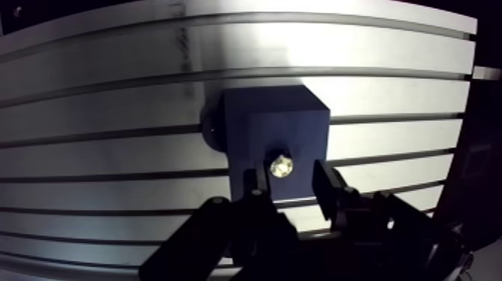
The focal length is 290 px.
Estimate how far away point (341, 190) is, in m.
0.14
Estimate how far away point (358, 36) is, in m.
0.24
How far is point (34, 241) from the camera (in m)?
0.33
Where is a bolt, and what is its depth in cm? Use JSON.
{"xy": [281, 166], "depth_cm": 20.2}
